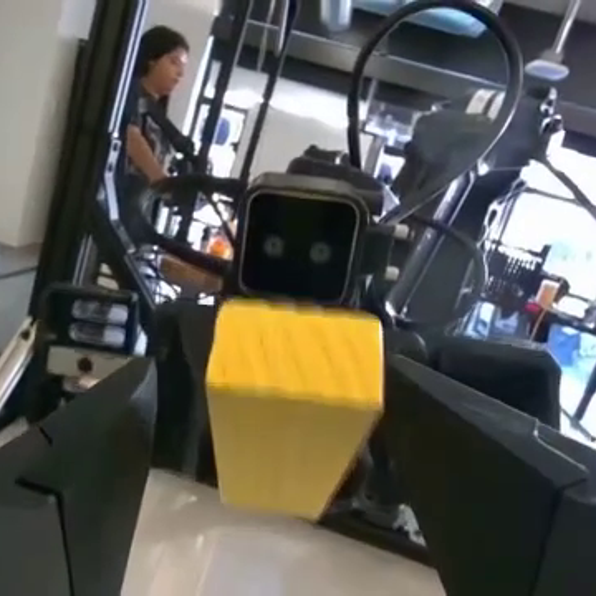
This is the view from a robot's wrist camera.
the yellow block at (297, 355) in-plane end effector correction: right 0.1 cm; up 1.2 cm
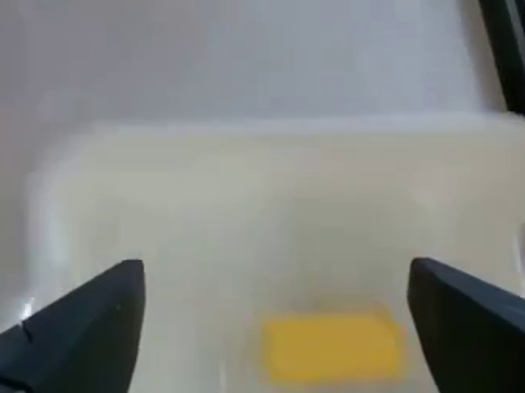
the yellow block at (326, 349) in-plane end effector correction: right 2.9 cm; down 9.3 cm
